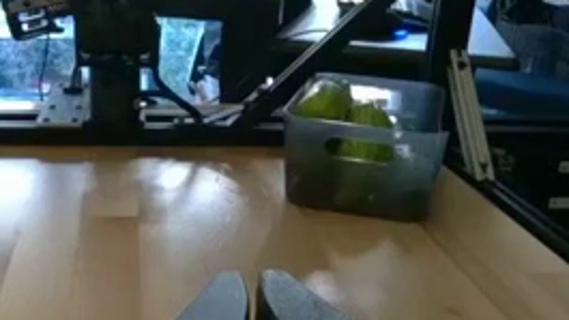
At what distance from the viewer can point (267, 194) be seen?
65.8 centimetres

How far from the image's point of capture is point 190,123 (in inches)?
30.99

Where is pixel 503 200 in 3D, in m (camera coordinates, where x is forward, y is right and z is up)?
(0.698, 0.206, -0.040)

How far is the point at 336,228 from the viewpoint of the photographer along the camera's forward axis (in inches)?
23.50

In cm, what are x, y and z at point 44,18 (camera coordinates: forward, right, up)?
(55.6, -19.9, 11.7)

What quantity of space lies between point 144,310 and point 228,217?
168 millimetres

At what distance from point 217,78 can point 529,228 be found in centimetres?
61.0

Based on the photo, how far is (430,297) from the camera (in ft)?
1.646

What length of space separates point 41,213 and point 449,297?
1.085 feet

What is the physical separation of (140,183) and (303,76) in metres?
0.240

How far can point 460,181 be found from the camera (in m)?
0.743

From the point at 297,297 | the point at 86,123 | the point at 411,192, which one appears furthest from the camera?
the point at 86,123

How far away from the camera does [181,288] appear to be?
18.69 inches

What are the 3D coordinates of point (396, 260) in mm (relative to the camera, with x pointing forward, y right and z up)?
(554, 84, -79)

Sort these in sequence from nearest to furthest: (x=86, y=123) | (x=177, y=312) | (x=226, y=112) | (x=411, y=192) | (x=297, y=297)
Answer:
1. (x=297, y=297)
2. (x=177, y=312)
3. (x=411, y=192)
4. (x=86, y=123)
5. (x=226, y=112)

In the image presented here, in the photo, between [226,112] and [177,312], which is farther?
[226,112]

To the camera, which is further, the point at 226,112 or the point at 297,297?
the point at 226,112

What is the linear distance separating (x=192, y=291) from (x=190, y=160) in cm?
27.2

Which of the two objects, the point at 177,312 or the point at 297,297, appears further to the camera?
the point at 177,312

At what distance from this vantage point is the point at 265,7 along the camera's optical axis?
3.650 ft

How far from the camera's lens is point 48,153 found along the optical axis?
714mm

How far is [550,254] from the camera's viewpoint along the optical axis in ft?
1.940

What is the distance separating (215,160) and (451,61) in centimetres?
29.0
